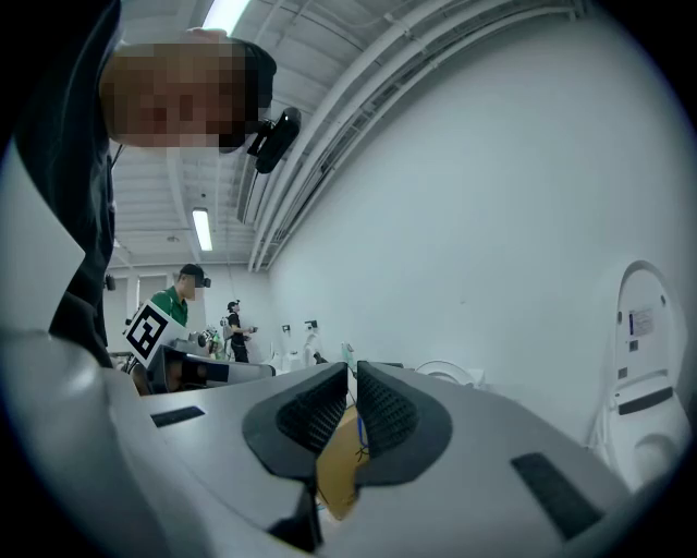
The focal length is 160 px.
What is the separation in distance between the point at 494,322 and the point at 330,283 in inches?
59.37

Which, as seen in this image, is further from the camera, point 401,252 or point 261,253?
point 261,253

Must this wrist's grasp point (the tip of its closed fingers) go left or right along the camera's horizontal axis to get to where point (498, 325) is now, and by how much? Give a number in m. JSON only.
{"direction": "right", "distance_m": 0.760}

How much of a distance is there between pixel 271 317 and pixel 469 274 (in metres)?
3.975

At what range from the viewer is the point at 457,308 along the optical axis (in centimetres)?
83.7

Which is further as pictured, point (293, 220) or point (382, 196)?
point (293, 220)

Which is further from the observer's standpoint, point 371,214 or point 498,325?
point 371,214

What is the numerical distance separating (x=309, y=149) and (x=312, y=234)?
1.015 meters

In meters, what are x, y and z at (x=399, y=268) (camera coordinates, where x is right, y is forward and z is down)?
(0.338, 1.139, -0.081)

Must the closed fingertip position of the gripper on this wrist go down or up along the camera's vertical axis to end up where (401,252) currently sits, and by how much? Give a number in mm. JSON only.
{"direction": "up", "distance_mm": 247}

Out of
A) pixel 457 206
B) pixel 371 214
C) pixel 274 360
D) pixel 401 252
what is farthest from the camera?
pixel 274 360

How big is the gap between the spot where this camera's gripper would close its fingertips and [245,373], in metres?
0.120

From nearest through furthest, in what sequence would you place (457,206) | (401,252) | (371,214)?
(457,206) < (401,252) < (371,214)

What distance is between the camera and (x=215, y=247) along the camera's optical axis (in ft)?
9.623

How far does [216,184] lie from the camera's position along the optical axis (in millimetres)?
1400

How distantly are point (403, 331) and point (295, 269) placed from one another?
1980 millimetres

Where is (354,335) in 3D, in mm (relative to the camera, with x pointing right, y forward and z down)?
(31, 1556, 535)

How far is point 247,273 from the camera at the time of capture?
3757 mm

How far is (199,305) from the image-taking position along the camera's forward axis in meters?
2.988

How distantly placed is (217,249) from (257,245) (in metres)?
1.226

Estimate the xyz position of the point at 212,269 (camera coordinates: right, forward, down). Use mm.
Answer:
(-3400, 3355, -254)

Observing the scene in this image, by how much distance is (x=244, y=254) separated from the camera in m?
3.522

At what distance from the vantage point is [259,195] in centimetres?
181.0

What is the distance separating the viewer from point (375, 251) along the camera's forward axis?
51.16 inches

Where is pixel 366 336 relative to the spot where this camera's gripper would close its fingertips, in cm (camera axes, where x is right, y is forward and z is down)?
(14.3, 132.1, 44.9)

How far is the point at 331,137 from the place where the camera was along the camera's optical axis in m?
1.161

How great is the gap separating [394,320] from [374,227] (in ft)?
2.467
